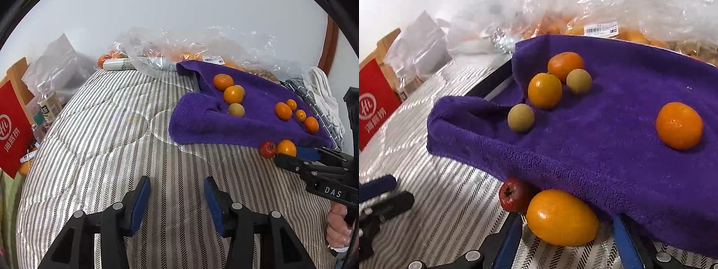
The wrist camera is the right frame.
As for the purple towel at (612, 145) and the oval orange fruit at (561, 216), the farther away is the purple towel.
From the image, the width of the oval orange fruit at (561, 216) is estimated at 41 mm.
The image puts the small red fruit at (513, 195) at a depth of 122 mm.
